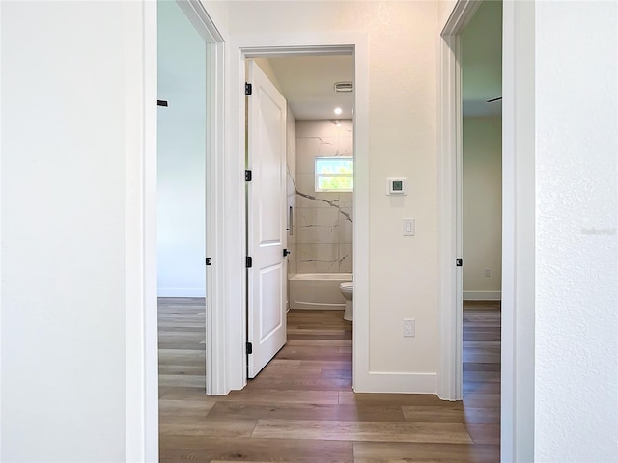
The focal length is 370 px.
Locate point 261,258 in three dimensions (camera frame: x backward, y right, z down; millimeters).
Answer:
(-2666, -347, 200)

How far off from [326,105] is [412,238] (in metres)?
3.15

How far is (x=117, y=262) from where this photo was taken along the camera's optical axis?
1087 millimetres

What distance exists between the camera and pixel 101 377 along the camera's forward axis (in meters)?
1.09

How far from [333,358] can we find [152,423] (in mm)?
1971

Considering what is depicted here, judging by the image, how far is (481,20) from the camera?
2.90 m

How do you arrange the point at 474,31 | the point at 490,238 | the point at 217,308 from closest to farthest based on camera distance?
the point at 217,308
the point at 474,31
the point at 490,238

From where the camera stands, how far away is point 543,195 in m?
1.04

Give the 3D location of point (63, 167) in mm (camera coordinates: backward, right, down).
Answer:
(-1078, -721, -188)

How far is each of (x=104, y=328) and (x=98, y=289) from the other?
12cm

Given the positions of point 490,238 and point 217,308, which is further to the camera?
point 490,238

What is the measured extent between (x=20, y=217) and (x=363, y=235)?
5.76ft

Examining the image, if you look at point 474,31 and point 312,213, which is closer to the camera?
point 474,31

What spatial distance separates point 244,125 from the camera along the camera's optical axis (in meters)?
2.49

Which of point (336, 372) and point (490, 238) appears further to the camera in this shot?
point (490, 238)

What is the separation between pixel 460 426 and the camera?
194 centimetres

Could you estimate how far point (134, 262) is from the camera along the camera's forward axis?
113cm

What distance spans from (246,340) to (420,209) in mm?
1453

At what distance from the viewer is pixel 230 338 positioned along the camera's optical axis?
2.36m

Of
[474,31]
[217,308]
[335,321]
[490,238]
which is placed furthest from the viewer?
[490,238]

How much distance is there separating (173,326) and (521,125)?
3830 millimetres

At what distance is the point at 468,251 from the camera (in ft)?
17.7

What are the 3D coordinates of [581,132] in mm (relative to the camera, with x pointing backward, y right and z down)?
(-992, 737, -267)
